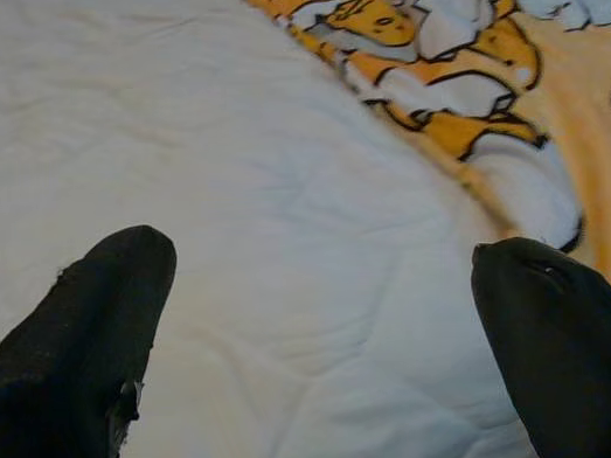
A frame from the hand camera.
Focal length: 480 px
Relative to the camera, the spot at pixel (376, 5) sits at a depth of 0.59 meters.
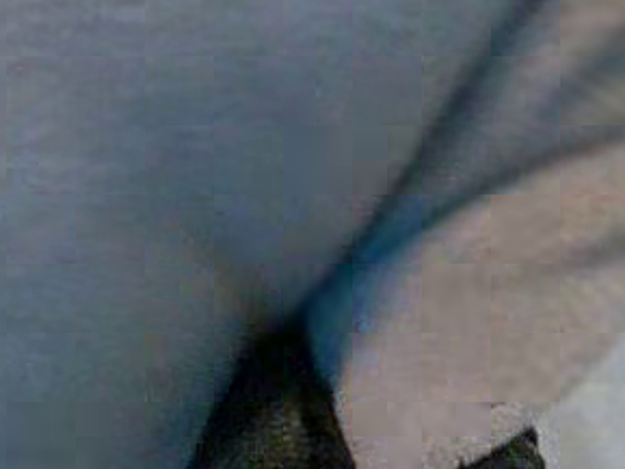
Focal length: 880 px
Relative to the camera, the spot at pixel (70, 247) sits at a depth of 0.06 meters.
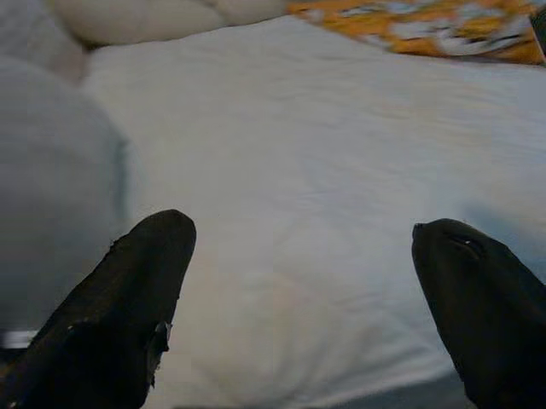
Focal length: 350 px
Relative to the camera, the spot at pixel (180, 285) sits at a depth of 0.09 meters.
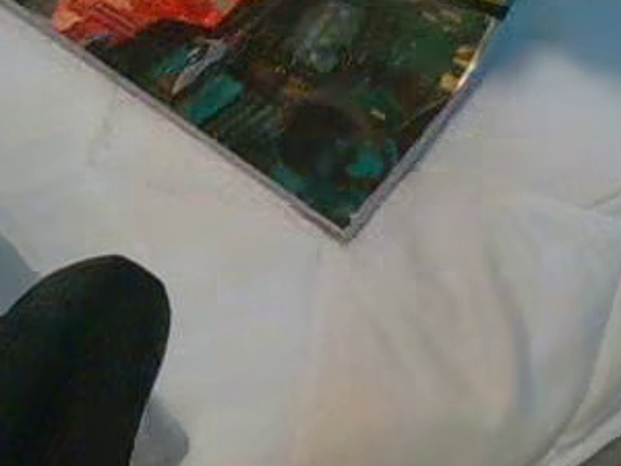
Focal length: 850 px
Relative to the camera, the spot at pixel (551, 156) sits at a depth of 0.33 meters.
